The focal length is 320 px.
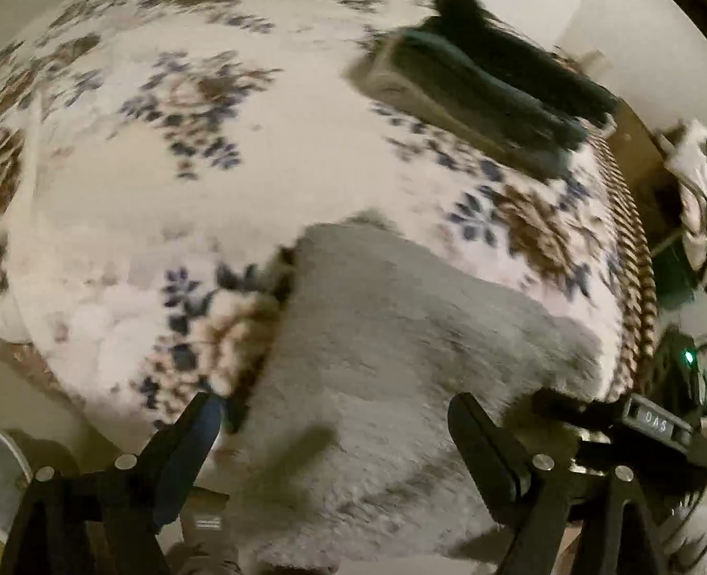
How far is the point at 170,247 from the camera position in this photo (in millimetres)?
232

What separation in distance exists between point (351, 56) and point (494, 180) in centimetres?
28.8

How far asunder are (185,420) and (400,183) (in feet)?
1.006

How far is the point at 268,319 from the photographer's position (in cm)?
26.1

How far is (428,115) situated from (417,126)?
0.093ft

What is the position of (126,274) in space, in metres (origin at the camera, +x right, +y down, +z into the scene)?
(-0.183, -0.013, 0.211)

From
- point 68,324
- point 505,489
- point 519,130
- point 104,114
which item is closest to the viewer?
point 505,489

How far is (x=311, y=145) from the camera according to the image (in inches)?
12.31

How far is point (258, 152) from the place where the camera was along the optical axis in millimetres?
290

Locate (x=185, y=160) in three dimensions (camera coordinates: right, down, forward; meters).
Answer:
(-0.161, -0.127, 0.264)

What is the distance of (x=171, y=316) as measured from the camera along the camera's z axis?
0.227 meters

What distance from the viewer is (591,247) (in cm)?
41.6

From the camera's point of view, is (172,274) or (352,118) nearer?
(172,274)

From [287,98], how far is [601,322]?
0.530 m

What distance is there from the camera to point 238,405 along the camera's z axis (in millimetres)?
230

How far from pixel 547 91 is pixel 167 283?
46.4 cm

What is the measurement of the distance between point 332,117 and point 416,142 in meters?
0.105

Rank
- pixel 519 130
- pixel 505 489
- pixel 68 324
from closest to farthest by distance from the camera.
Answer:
pixel 505 489 → pixel 68 324 → pixel 519 130

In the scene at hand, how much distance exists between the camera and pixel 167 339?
22.4 centimetres

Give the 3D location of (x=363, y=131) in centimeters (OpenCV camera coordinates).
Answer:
(1.4, -18.2, 34.2)

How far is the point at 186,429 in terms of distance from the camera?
81 millimetres

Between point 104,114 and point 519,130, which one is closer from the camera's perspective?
point 104,114

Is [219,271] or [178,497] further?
[219,271]
